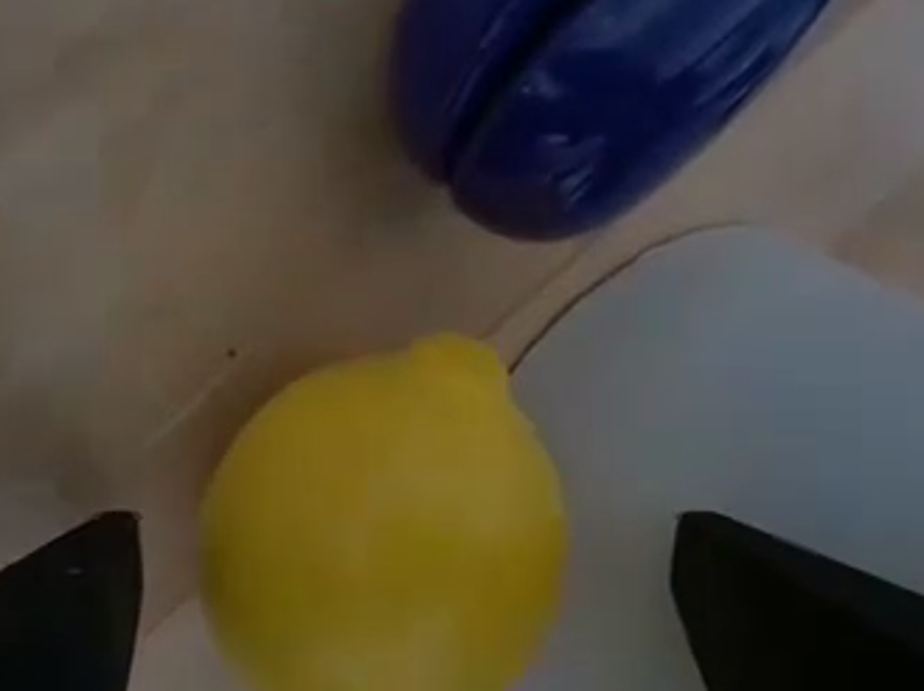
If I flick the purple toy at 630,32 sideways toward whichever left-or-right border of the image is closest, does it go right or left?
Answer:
Right.
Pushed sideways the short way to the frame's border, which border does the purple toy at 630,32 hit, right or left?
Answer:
Right.
